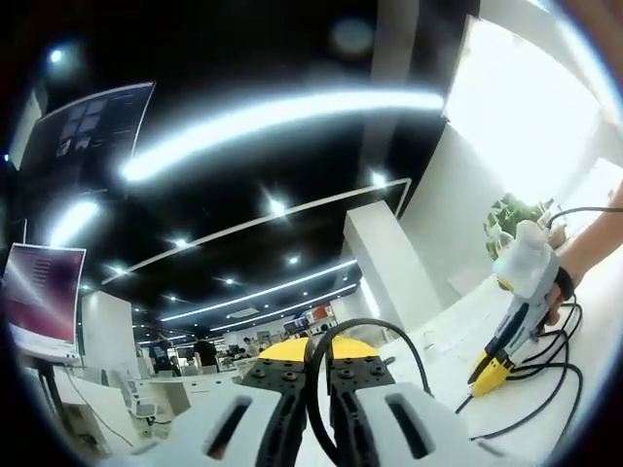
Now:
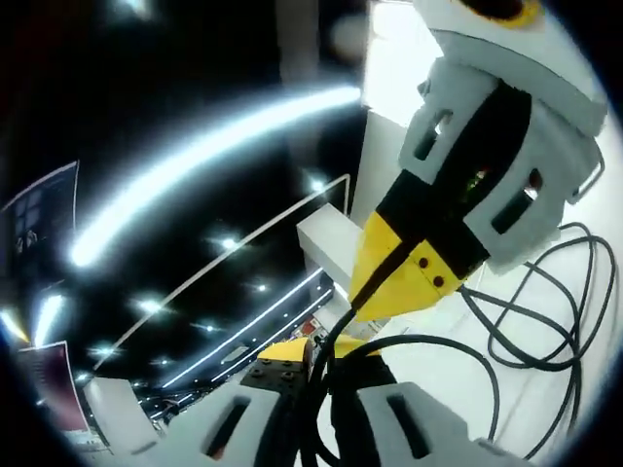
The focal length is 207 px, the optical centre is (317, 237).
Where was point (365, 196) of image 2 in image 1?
[419, 205]
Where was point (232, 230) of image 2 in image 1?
[283, 195]
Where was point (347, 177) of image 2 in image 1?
[408, 181]
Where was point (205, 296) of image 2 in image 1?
[236, 250]
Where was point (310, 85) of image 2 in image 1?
[397, 81]
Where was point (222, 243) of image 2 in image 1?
[270, 205]
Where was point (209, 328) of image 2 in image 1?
[229, 281]
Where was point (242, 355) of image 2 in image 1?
[250, 316]
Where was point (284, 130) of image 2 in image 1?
[362, 117]
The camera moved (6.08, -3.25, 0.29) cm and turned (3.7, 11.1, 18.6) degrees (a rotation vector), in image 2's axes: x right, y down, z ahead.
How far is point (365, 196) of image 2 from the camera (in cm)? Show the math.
Match in image 1: (419, 205)
Lens distortion: too large to triangulate
Depth by eye ≈ 378.5 cm
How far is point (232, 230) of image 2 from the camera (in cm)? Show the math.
Match in image 1: (283, 195)
Lens distortion: small
Without the rotation = (283, 195) rotated by (-3.7, -11.1, -18.6) degrees = (231, 227)
Disparity in y = 227 - 230 = -3 px, too small to triangulate
Depth by eye ≈ 272.1 cm
